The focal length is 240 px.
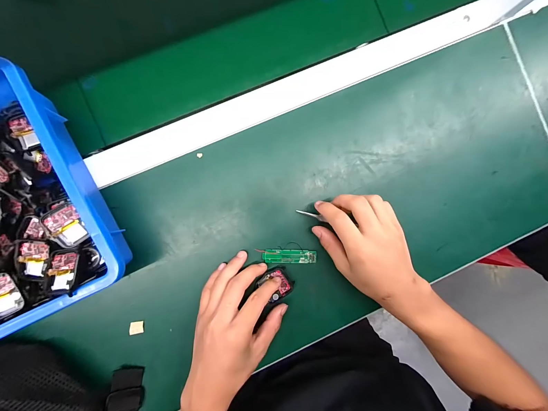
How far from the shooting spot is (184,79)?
31.2 cm

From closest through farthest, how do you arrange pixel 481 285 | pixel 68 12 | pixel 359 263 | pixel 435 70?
pixel 359 263 → pixel 435 70 → pixel 68 12 → pixel 481 285

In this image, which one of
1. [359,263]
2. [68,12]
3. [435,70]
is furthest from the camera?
[68,12]

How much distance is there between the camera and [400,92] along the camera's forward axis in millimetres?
337

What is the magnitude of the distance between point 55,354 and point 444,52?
0.652 metres

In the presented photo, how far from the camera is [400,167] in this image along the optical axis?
1.094 feet

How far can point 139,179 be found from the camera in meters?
0.304

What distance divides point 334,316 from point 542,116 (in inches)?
16.94

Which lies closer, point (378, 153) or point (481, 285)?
point (378, 153)

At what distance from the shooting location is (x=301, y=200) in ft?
1.049

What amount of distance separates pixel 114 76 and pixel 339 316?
1.430ft

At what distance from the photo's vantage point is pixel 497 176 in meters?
0.346

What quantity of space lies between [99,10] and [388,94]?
0.854 m

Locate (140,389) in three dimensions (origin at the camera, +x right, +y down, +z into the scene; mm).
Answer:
(-172, 237, 303)

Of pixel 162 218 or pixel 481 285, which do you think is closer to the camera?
pixel 162 218

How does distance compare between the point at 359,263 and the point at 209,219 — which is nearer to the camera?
the point at 359,263

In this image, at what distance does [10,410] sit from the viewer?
235mm

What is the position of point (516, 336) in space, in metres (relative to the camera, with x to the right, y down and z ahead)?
(1.329, 0.719, 1.292)

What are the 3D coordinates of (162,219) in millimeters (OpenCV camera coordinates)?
(-146, 18, 309)

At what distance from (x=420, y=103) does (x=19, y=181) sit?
20.13 inches

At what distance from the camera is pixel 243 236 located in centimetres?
31.4

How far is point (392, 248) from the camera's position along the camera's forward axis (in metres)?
0.262

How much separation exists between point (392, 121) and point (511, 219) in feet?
0.769
